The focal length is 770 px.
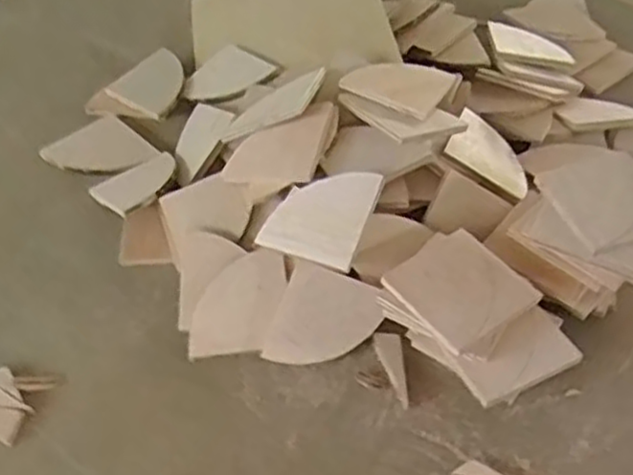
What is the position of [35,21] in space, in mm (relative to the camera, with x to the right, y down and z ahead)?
(-380, -293, 1032)

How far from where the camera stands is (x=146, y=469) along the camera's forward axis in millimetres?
633

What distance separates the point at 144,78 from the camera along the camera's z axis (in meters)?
0.94

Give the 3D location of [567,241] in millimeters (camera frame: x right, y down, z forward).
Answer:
(227, 4, 696)

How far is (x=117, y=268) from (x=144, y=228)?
0.160ft

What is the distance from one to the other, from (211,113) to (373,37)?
0.683 ft

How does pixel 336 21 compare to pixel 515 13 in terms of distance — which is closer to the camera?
pixel 336 21

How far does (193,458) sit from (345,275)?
0.21 m

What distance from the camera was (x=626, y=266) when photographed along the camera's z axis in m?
0.67

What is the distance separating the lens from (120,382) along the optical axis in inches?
27.04

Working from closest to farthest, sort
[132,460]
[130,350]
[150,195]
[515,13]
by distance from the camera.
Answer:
[132,460] < [130,350] < [150,195] < [515,13]

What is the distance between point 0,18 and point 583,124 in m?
0.78

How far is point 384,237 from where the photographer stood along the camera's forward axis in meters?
0.73

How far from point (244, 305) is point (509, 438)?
10.36 inches

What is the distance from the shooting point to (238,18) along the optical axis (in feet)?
3.27

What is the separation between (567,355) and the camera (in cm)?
65.8

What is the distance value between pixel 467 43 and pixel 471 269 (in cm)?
39.2

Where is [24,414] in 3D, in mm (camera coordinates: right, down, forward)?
(-253, 153, 659)

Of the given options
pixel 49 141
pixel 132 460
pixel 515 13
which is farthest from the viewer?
pixel 515 13

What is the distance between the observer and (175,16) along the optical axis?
1.03 metres

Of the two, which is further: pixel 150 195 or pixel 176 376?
pixel 150 195

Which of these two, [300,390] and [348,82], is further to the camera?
[348,82]

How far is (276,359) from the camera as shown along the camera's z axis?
69.8 cm
